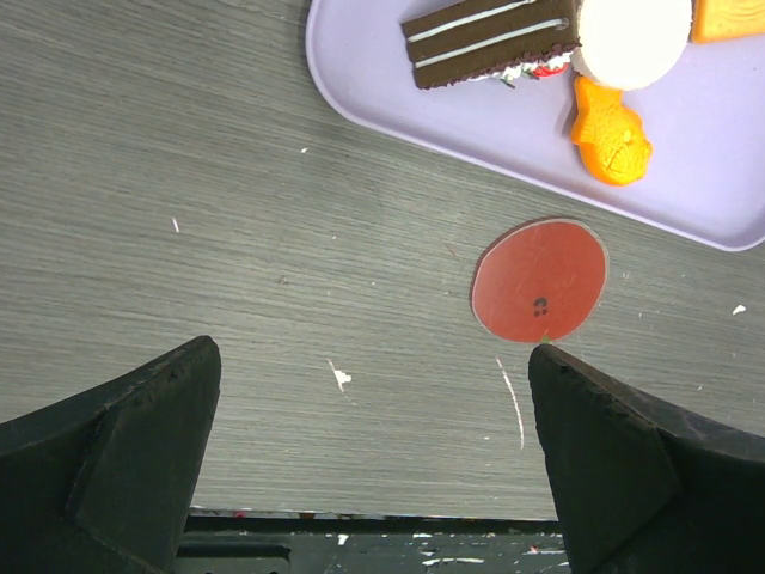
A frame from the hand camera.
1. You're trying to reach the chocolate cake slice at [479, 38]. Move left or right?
right
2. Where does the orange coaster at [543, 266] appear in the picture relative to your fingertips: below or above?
above
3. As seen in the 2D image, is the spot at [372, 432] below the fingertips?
yes
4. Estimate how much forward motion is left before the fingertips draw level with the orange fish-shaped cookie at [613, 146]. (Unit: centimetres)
14.1
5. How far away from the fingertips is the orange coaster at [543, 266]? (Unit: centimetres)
18.3
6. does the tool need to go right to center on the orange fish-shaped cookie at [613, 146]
yes
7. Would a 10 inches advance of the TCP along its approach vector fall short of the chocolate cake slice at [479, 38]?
no
